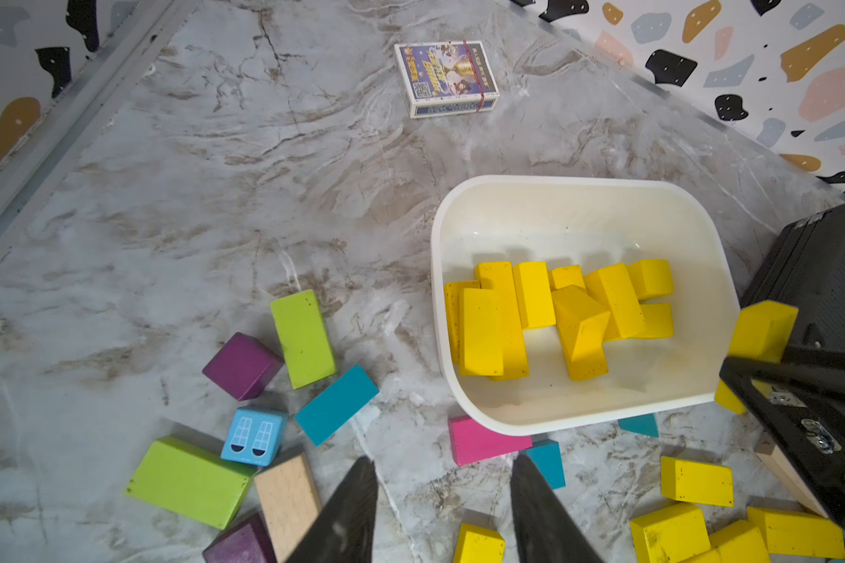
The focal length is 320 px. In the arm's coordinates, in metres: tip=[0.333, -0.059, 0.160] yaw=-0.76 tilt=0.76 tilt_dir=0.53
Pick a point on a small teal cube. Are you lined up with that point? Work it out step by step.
Small teal cube: pixel (258, 425)
Spot straight below the gripper: (395, 419)
Gap right in the picture ≈ -0.087 m
Gap up in the picture ≈ 0.002 m
Picture right, in the arm's axes = (cos(yaw), sin(yaw)) = (cos(-0.76), sin(-0.76)) = (0.725, -0.689)
Picture up, in the arm's axes = (-sin(yaw), cos(yaw)) = (0.689, 0.725)
Move = gap right × picture right + gap up × picture up = -0.087 × (0.725, -0.689) + 0.002 × (0.689, 0.725) = (-0.062, 0.061) m
Goal = tip + move = (0.333, -0.059) + (-0.062, 0.061) = (0.271, 0.002) m
Length of the move = √((-0.062)² + 0.061²) = 0.087 m
Lined up (within 0.02 m)? 0.087 ≥ 0.02, so no
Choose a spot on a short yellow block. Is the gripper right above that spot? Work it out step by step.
Short yellow block: pixel (530, 272)
Spot straight below the gripper: (395, 419)
Gap right in the picture ≈ 0.099 m
Gap up in the picture ≈ 0.102 m
Picture right, in the arm's axes = (cos(yaw), sin(yaw)) = (cos(-0.76), sin(-0.76)) = (0.725, -0.689)
Picture up, in the arm's axes = (-sin(yaw), cos(yaw)) = (0.689, 0.725)
Move = gap right × picture right + gap up × picture up = 0.099 × (0.725, -0.689) + 0.102 × (0.689, 0.725) = (0.142, 0.006) m
Goal = tip + move = (0.333, -0.059) + (0.142, 0.006) = (0.475, -0.053) m
Length of the move = √(0.142² + 0.006²) = 0.142 m
Lined up (within 0.02 m)? 0.142 ≥ 0.02, so no
